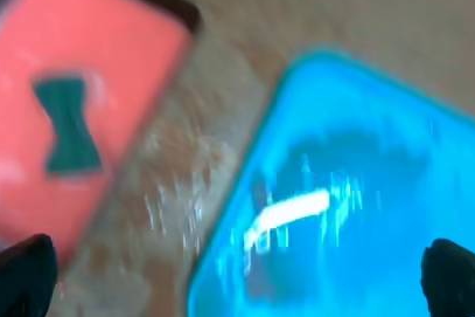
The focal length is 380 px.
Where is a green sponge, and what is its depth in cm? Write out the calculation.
Location: (74, 159)
Opposite edges: (60, 76), (74, 173)
Apparent size = √((74 − 60)² + (173 − 76)²) = 98 px
Physical size ≈ 9.1 cm
Distance = focal length × physical size / apparent size = 380 × 9.1 / 98 = 35.3 cm
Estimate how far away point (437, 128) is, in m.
0.41
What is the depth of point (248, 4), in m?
0.41
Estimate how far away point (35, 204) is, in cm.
32.1
